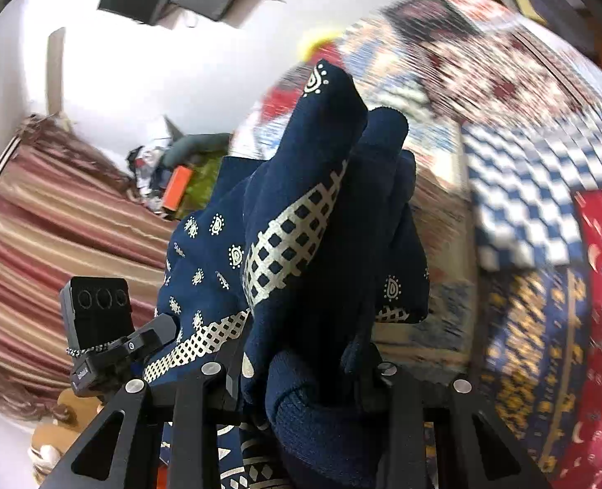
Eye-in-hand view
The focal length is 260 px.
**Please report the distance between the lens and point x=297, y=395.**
6.5cm

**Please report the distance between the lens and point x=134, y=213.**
160.2cm

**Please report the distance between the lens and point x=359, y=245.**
9.3cm

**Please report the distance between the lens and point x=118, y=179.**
167.8cm

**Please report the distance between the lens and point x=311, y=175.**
7.9cm

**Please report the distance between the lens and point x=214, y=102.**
134.4cm

